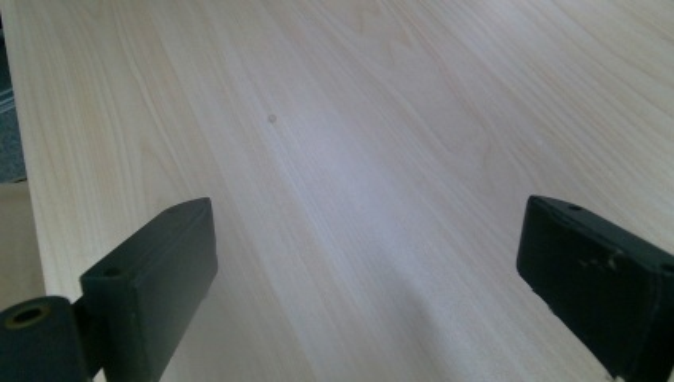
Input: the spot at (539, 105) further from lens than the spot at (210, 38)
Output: nope
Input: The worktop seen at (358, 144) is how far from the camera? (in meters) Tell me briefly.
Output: Roughly 0.207 m from the viewpoint.
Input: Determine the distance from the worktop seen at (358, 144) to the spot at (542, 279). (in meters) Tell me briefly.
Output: approx 0.135 m
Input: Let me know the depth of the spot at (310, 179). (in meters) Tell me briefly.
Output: Close to 0.199 m.
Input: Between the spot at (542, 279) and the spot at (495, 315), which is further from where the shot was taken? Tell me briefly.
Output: The spot at (495, 315), it's more distant.
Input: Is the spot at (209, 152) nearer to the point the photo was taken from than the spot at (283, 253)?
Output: nope
